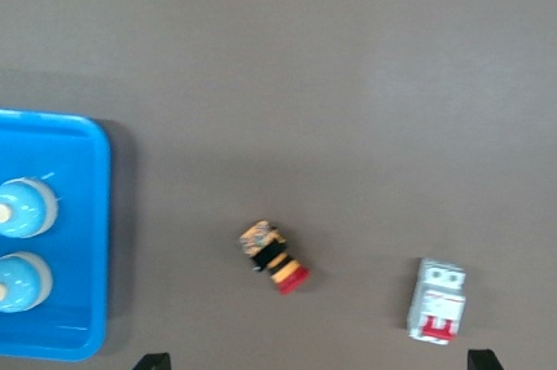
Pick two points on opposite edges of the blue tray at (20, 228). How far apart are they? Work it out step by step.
True size ≈ 26.1 cm
Edge pixels: (18, 355), (23, 112)
Size in pixels = sqrt((23 - 18)^2 + (355 - 112)^2) = 243 px
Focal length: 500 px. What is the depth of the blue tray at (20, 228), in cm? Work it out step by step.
Distance = focal length * true size / size in pixels = 500 * 26.1 / 243 = 53.7 cm
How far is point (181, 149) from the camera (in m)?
0.533
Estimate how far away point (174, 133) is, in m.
0.532
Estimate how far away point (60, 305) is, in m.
0.556
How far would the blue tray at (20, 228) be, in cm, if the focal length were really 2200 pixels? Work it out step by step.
Distance = focal length * true size / size in pixels = 2200 * 26.1 / 243 = 236.3 cm
